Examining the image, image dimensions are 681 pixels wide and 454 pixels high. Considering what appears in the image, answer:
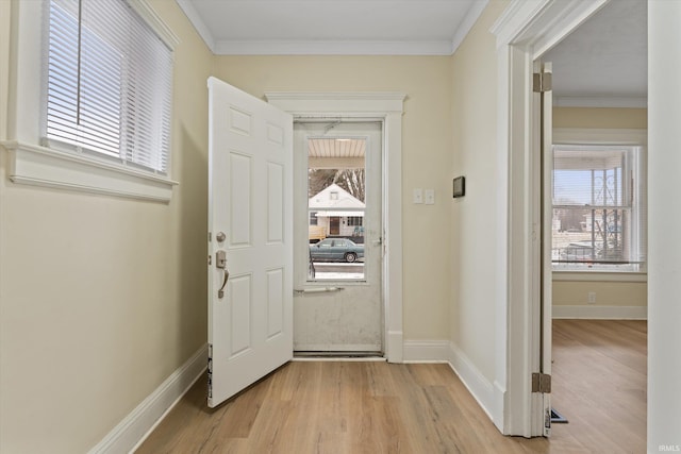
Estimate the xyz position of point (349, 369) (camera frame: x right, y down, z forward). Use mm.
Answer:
(68, 1079, 2766)

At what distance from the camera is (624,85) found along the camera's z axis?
3.92m

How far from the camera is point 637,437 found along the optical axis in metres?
1.92

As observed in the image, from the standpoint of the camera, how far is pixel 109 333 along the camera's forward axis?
1606 millimetres

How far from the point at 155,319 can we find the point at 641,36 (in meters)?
3.95

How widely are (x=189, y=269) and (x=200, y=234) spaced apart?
0.97ft

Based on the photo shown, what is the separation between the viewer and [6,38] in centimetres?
111

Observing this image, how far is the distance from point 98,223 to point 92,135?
0.36 metres

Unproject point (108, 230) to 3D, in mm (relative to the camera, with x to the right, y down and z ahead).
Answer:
(-1020, 14, 1604)

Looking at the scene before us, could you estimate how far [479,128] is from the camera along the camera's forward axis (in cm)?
238

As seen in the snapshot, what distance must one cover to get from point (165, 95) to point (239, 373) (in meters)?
1.77

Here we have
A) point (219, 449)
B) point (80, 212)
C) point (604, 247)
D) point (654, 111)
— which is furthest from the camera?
point (604, 247)

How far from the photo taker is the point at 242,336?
2.39m

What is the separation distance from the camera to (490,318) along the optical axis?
7.22 ft

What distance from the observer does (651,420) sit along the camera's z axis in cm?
102

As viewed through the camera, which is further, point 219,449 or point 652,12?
point 219,449

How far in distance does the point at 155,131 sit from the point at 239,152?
520 mm

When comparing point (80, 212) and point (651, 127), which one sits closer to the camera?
point (651, 127)

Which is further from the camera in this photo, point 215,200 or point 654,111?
point 215,200

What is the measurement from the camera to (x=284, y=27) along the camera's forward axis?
271 cm

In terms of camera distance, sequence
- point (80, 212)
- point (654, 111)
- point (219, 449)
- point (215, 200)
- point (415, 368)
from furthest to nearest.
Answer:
point (415, 368), point (215, 200), point (219, 449), point (80, 212), point (654, 111)

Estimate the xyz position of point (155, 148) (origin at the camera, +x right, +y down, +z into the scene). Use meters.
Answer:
(-1.03, -0.44, 2.03)

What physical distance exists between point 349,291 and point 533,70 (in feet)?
6.74
